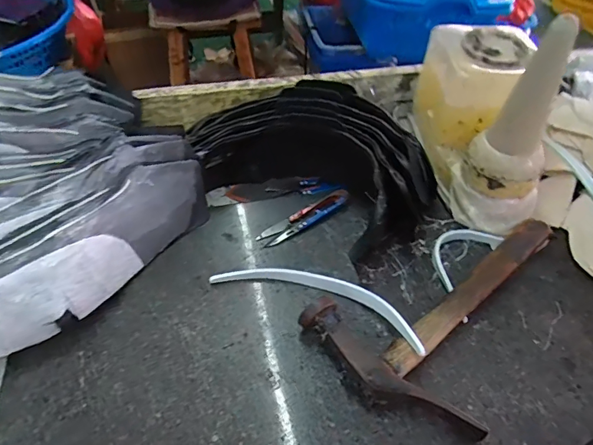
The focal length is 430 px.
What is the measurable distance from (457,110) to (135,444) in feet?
1.300

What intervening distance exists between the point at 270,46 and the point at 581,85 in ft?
4.825

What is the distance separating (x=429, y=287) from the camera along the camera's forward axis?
15.34 inches

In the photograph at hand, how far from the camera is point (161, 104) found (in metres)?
0.513

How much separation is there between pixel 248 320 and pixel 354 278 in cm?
10.2

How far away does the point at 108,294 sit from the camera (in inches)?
14.32

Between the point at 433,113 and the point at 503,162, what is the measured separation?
11.4cm

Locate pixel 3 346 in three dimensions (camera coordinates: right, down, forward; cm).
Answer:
(-21.6, 9.1, 31.9)

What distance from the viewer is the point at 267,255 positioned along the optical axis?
40.8 centimetres

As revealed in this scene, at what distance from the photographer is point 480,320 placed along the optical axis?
369 mm

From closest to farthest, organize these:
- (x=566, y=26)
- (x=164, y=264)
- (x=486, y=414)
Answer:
1. (x=566, y=26)
2. (x=486, y=414)
3. (x=164, y=264)

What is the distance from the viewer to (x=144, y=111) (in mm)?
514

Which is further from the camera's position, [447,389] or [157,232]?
[157,232]

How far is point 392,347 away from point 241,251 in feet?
0.538

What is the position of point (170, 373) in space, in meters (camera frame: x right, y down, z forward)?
(-0.098, 0.117, 0.336)

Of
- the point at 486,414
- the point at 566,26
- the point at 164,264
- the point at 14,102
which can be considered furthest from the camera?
the point at 14,102

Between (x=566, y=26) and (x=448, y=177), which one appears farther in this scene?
(x=448, y=177)

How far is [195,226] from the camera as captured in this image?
0.430 meters

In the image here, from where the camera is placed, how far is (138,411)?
1.040 ft

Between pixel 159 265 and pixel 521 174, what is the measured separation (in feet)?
1.106

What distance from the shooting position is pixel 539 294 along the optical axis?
38.5cm

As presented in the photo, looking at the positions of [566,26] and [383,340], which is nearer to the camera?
[566,26]

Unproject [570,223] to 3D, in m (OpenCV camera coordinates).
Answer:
(0.267, 0.001, 0.422)
